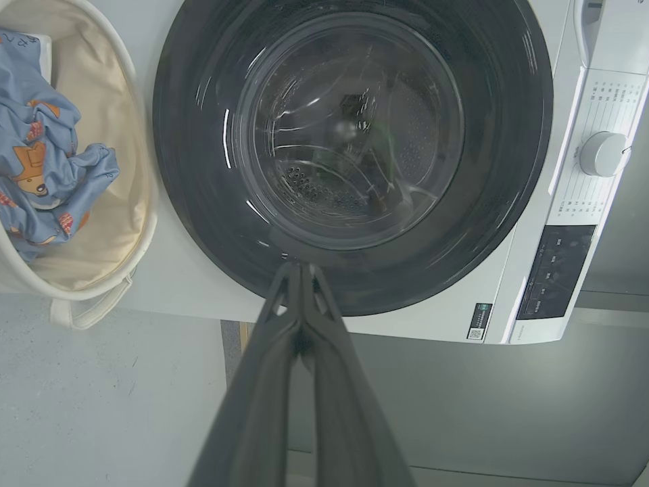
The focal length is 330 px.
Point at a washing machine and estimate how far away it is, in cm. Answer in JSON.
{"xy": [396, 139], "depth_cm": 46.6}
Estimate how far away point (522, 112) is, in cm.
37.9
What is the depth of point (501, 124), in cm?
39.0
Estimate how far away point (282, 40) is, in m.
0.431
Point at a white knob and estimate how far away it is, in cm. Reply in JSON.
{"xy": [604, 157], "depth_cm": 41.4}
